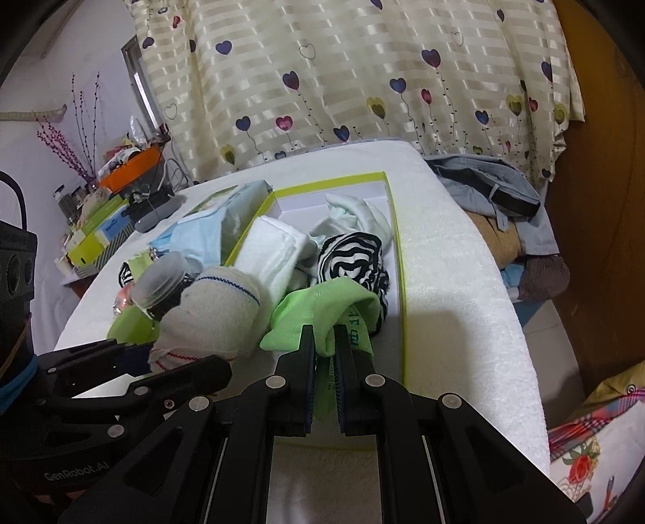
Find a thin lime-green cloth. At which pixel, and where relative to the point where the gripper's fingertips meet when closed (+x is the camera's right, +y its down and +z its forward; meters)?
[319,319], offset (-0.002, -0.013, -0.014)

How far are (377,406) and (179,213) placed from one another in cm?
59.3

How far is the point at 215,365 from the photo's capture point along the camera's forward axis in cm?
10.8

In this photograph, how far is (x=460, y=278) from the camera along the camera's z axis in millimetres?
176

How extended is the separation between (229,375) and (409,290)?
0.141 meters

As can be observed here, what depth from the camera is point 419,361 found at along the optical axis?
14.1 cm

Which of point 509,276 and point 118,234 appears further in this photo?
point 118,234

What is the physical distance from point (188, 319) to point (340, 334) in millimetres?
80

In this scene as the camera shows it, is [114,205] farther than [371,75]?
Yes

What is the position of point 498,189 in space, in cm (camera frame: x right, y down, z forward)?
(39.0, -17.7, 42.1)

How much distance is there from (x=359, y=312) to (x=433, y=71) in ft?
2.595

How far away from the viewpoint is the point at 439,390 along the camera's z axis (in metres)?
0.123

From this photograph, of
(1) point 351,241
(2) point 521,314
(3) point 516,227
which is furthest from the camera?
(2) point 521,314

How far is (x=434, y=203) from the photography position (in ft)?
0.857

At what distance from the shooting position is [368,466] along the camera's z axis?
103 mm

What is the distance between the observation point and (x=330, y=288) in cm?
13.0

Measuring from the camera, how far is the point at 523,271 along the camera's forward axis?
475 millimetres

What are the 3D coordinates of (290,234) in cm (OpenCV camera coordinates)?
(-2.0, -2.3, 15.9)
